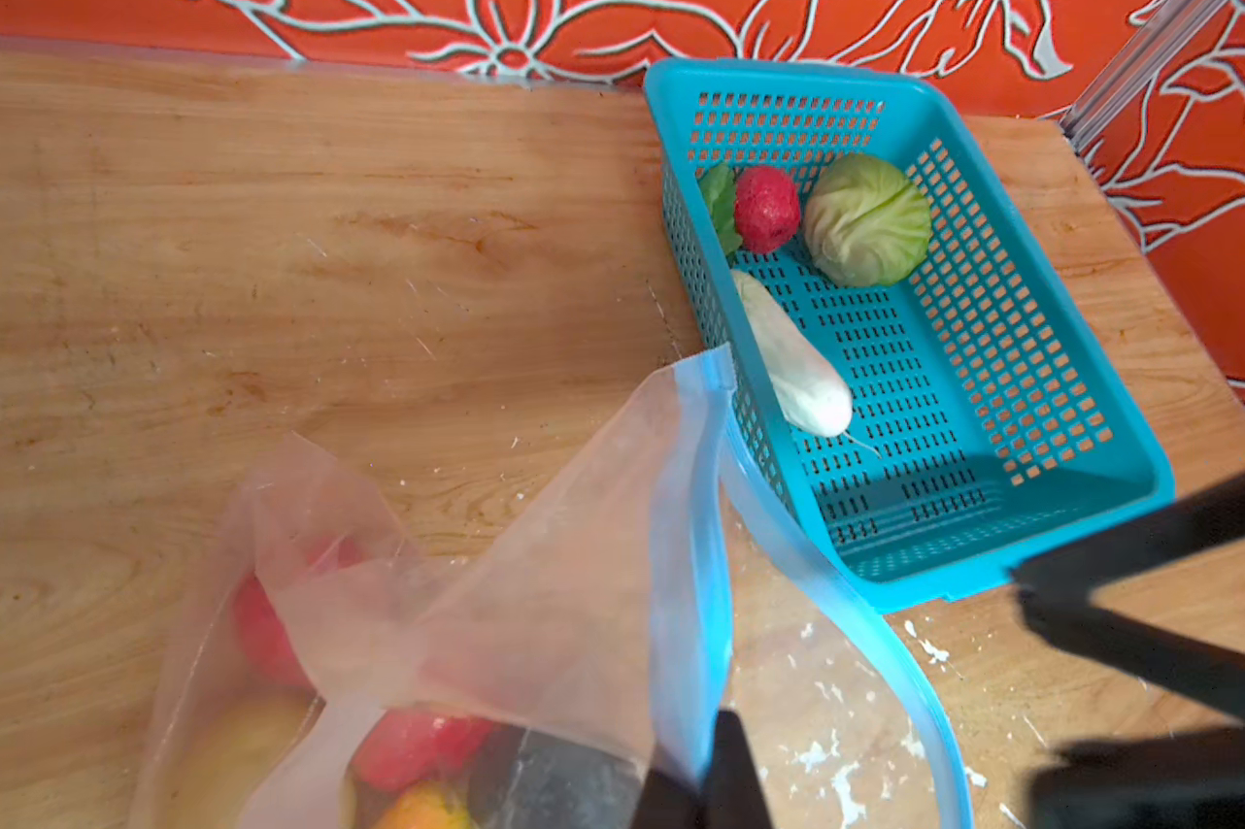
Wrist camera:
### How far is the cabbage at pixel (864, 213) from me, looking through this camera? Give it in centimetres. Number only.
47.4

### What gripper opening do I need for the cabbage at pixel (864, 213)? Give it in centimetres. Number only.
9.3

